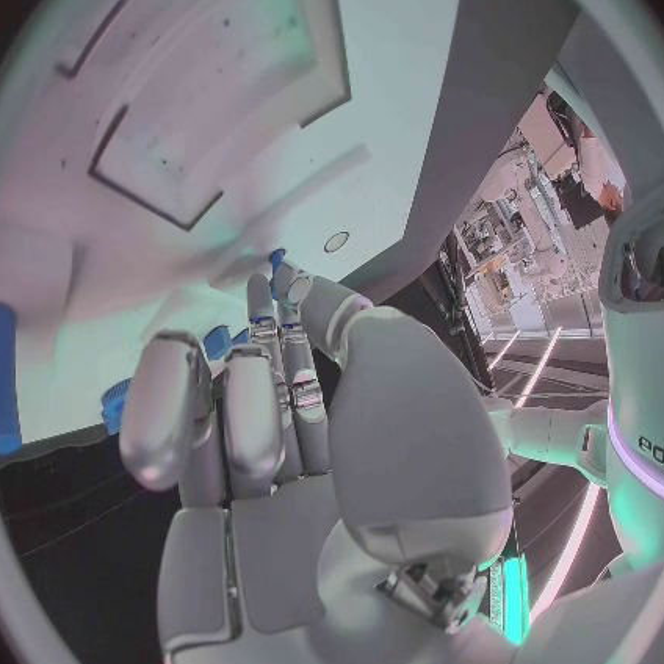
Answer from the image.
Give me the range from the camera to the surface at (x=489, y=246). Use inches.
In camera coordinates, the surface at (x=489, y=246) has a depth of 112.2 inches.

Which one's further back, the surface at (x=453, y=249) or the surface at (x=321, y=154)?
Out of the surface at (x=453, y=249) and the surface at (x=321, y=154), the one further from the camera is the surface at (x=453, y=249).

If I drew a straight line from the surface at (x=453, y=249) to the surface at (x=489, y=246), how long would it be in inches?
Going straight from the surface at (x=453, y=249) to the surface at (x=489, y=246) covers 130.9 inches.

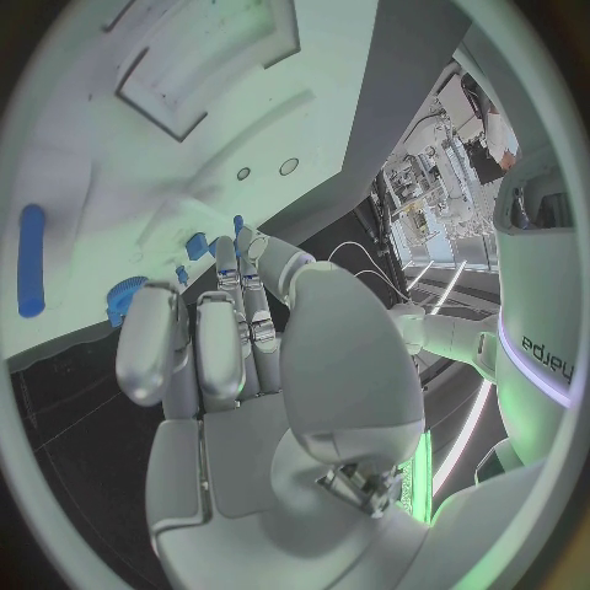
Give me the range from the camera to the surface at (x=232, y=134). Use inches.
In camera coordinates, the surface at (x=232, y=134) has a depth of 3.4 inches.

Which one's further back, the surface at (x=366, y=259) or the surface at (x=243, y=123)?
Out of the surface at (x=366, y=259) and the surface at (x=243, y=123), the one further from the camera is the surface at (x=366, y=259).

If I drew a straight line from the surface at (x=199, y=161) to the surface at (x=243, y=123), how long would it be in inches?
Going straight from the surface at (x=199, y=161) to the surface at (x=243, y=123) covers 1.5 inches.

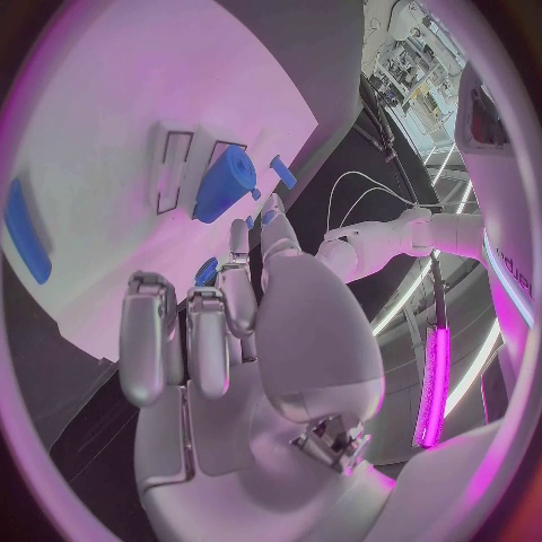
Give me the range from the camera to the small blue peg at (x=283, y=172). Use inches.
In camera coordinates, the small blue peg at (x=283, y=172) has a depth of 8.0 inches.

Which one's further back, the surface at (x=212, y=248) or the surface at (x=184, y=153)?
Out of the surface at (x=212, y=248) and the surface at (x=184, y=153), the one further from the camera is the surface at (x=212, y=248).

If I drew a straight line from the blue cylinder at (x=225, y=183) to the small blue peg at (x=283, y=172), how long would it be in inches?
Going straight from the blue cylinder at (x=225, y=183) to the small blue peg at (x=283, y=172) covers 5.1 inches.

